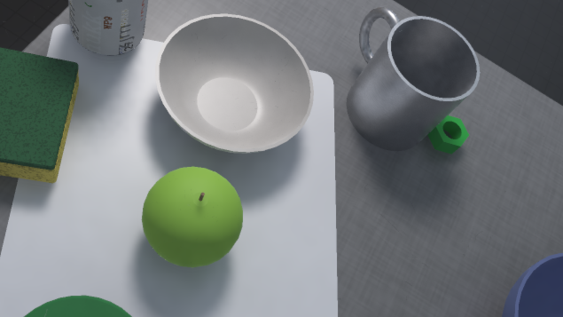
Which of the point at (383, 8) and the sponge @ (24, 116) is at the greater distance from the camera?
The point at (383, 8).
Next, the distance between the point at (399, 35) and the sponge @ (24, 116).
Approx. 0.330m.
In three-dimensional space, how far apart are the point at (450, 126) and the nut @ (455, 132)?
Approx. 0.008m.
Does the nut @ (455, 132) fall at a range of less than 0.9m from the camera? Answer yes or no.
Yes.
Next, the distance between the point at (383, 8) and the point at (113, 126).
Approx. 0.264m.
